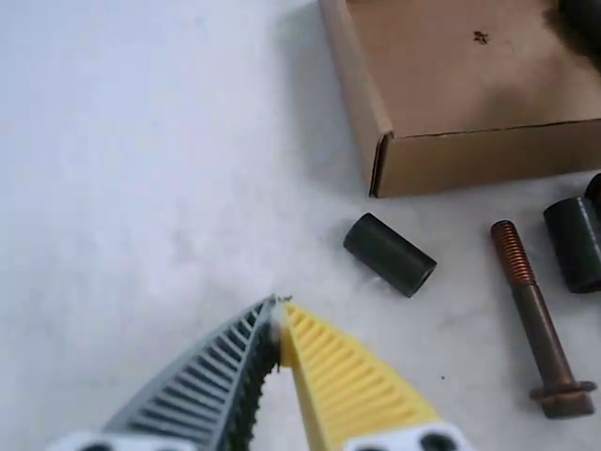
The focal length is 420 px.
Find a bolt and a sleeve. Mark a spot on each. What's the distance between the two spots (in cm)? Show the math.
Bolt: pixel (536, 318), depth ≈ 16.1 cm
Sleeve: pixel (389, 255), depth ≈ 17.2 cm
Gap in the image plane ≈ 5.8 cm
Depth gap = 17.2 - 16.1 = 1.1 cm
Total distance = √(gap in the image plane² + depth gap²) = √(5.8² + 1.1²) = 5.9 cm
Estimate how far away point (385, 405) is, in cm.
8.7
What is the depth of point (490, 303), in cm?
17.4
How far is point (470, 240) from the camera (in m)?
0.187
